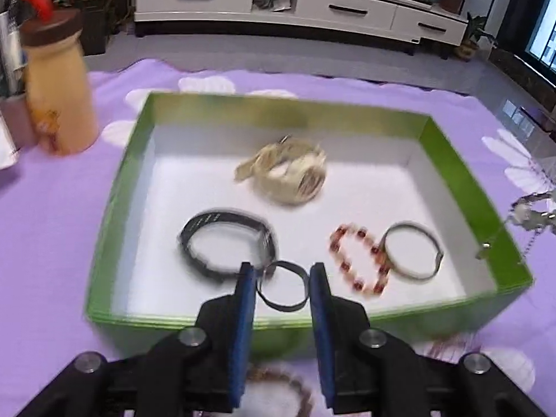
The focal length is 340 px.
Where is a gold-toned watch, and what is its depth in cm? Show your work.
Pixel: (289, 171)
Endpoints: (258, 151), (321, 189)
Size in the image = √((321 − 258)² + (189 − 151)²) = 74 px
True size ≈ 6.7 cm
Depth = focal length × true size / size in the image = 340 × 6.7 / 74 = 30.8 cm
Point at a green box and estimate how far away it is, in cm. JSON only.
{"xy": [454, 162], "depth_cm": 28.5}
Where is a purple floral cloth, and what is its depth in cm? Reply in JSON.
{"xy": [18, 233], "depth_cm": 22.9}
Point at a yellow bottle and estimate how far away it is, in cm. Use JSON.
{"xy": [60, 93], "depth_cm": 26.6}
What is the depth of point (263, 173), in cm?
29.4
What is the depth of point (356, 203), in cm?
32.0
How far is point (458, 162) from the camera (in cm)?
28.0
